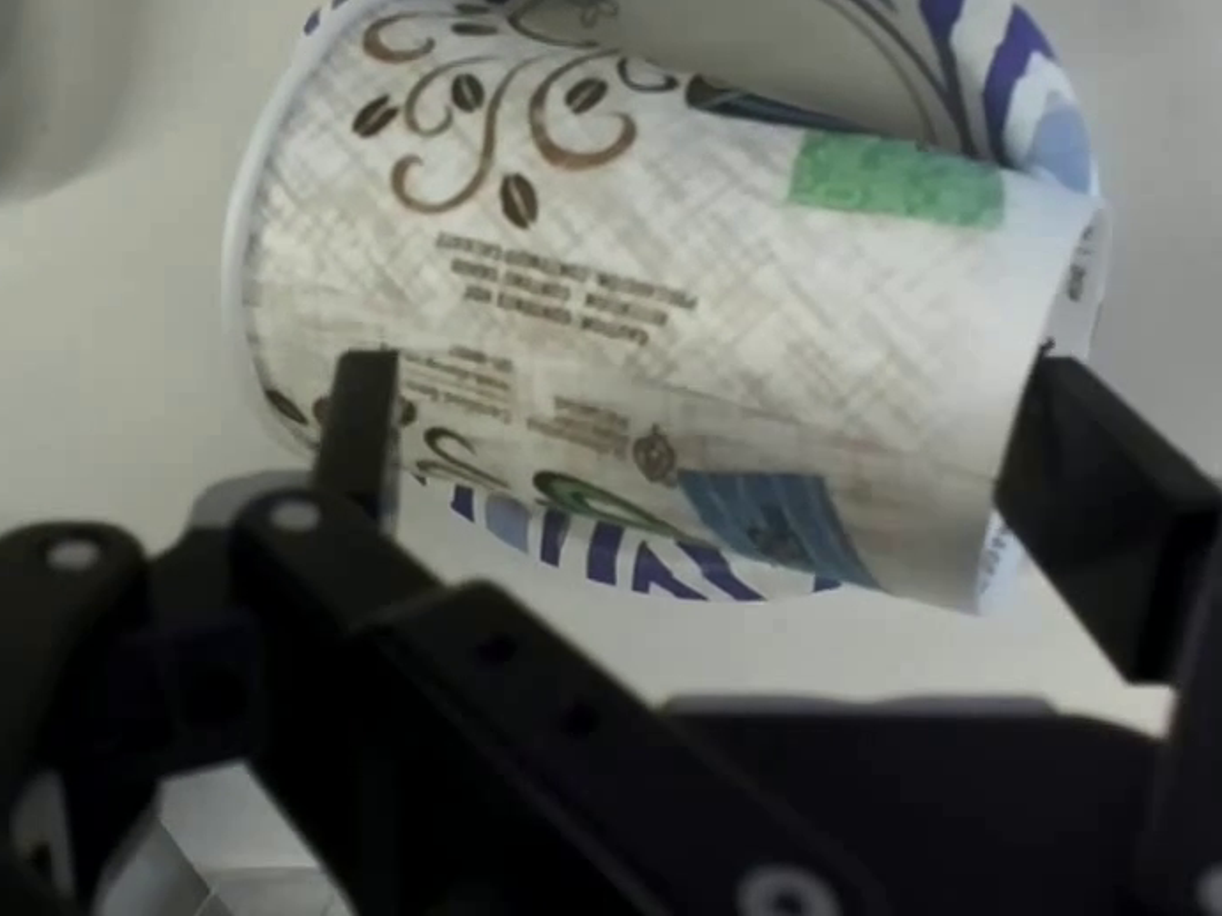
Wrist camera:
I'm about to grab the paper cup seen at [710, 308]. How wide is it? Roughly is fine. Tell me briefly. The paper cup seen at [710, 308] is roughly 6 cm across.
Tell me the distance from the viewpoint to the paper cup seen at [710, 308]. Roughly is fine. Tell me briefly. Measured from the camera, the paper cup seen at [710, 308] is 17 cm away.
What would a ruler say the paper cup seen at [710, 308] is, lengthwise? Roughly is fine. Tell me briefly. The object referred to as the paper cup seen at [710, 308] is roughly 11 cm long.
